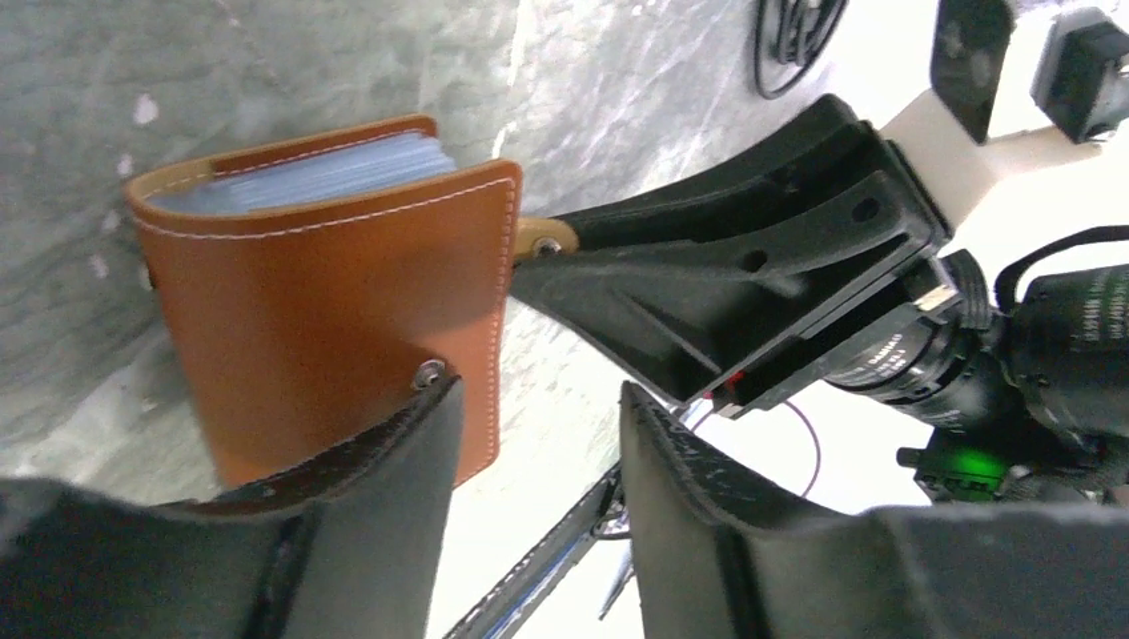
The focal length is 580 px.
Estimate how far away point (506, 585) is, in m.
0.42
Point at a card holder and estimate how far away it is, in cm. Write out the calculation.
Position in the image: (326, 293)
Edge pixels: (177, 352), (508, 283)
Size in the image = sqrt((508 - 177)^2 + (352 - 283)^2) = 338 px
Real size: about 7.3 cm
Depth = focal length * real size / size in the image = 580 * 7.3 / 338 = 12.5 cm
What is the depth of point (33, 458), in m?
0.11
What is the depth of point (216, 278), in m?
0.10
